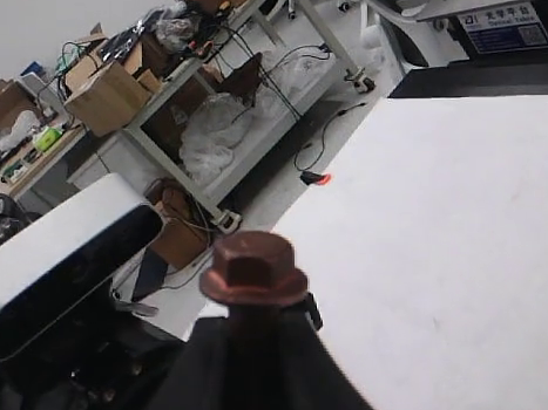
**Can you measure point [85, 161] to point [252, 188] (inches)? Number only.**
29.0

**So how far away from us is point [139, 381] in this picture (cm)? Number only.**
23.4

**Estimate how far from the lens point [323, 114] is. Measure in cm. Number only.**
247.8

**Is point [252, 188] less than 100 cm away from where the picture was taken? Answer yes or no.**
no

